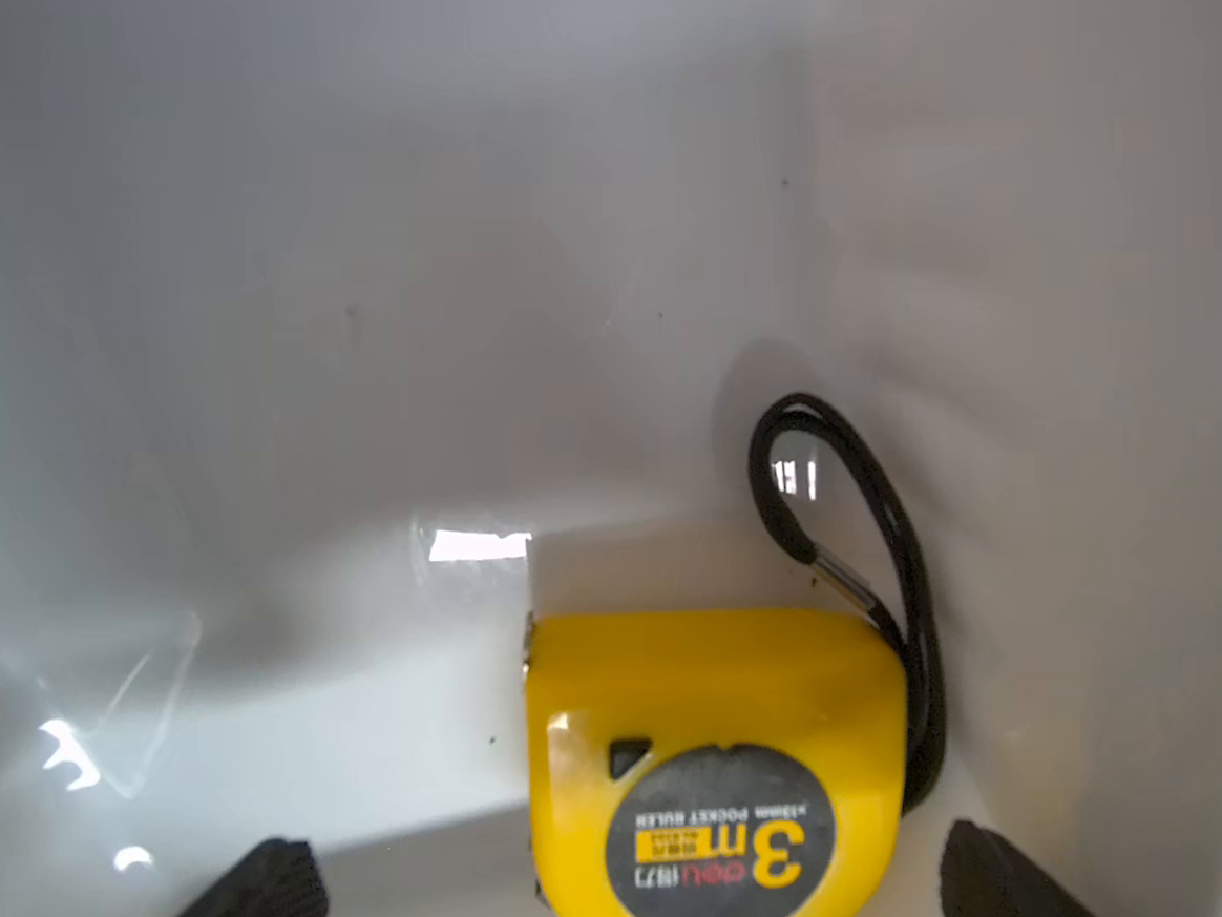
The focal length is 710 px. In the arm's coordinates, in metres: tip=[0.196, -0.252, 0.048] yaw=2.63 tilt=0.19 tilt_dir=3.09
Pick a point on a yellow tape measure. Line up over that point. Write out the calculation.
Yellow tape measure: pixel (717, 786)
Spot straight below the gripper: (623, 820)
Error right in the picture: about 0.014 m
Error up in the picture: about 0.004 m
Picture right, in the arm's axes = (cos(yaw), sin(yaw)) = (cos(2.63), sin(2.63)) = (-0.872, 0.490)
Picture up, in the arm's axes = (-sin(yaw), cos(yaw)) = (-0.490, -0.872)
Move = error right * picture right + error up * picture up = 0.014 * (-0.872, 0.490) + 0.004 * (-0.490, -0.872) = (-0.014, 0.003) m
New position = tip + move = (0.196, -0.252) + (-0.014, 0.003) = (0.182, -0.249) m
Distance to move = sqrt((-0.014)^2 + 0.003^2) = 0.014 m
Lined up already (within 0.02 m)? 0.014 < 0.02, so yes
